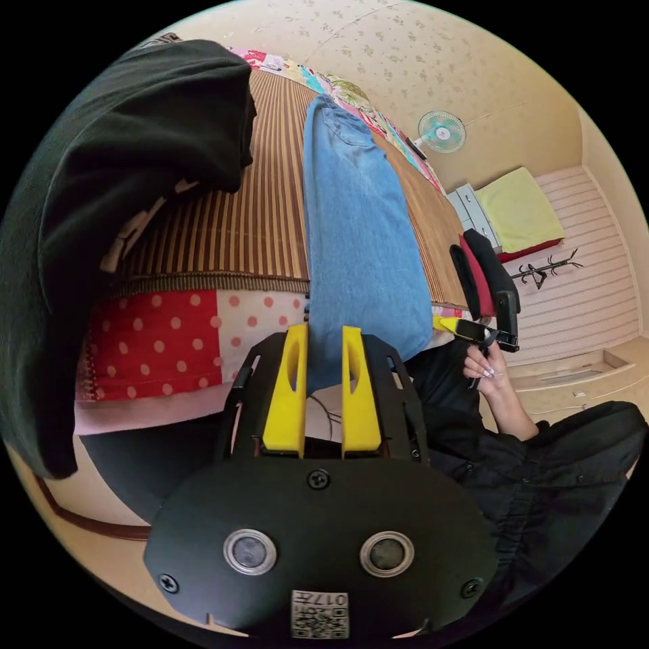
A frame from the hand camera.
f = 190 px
How far back from the lens is the spot at pixel (259, 179) in cm? Roughly is fine.
Answer:
19 cm
From the camera, how far is the spot at pixel (272, 176) in cm? Roughly is fine.
Answer:
20 cm
How far does the spot at pixel (464, 185) lie from the point of view of this shot in cm? Roughly is fine.
Answer:
165 cm
Pick the nearer of the spot at pixel (177, 414) and the spot at pixel (466, 426).
Answer:
the spot at pixel (177, 414)
What's the distance from my viewpoint to the spot at pixel (464, 214) in cm? Roughly is fine.
Answer:
174 cm
Would you say the spot at pixel (224, 261) sits under 8 cm away from the camera? True or false?
Answer:
false
Work out how far the spot at pixel (464, 214) is from the spot at pixel (466, 426). Answer in cm. Roughly is fine.
Answer:
257 cm
